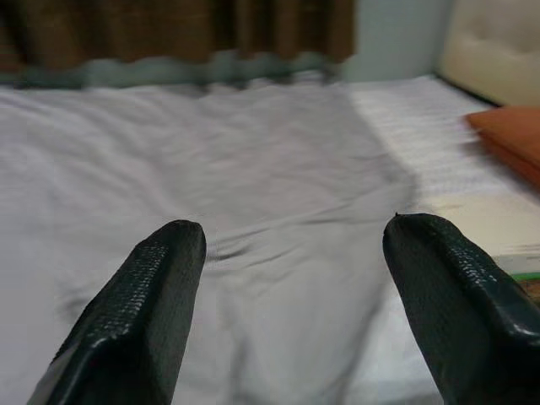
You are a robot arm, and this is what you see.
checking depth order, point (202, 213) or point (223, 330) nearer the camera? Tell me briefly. Comparing point (202, 213) with point (223, 330), the nearer to the camera is point (223, 330).
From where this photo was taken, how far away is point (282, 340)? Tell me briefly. Point (282, 340) appears at a camera distance of 377 millimeters.
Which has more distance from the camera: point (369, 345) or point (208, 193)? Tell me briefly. Depth comparison of point (208, 193) and point (369, 345): the farther is point (208, 193).
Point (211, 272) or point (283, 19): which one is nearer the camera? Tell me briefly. Checking point (211, 272) against point (283, 19), the one with less depth is point (211, 272).
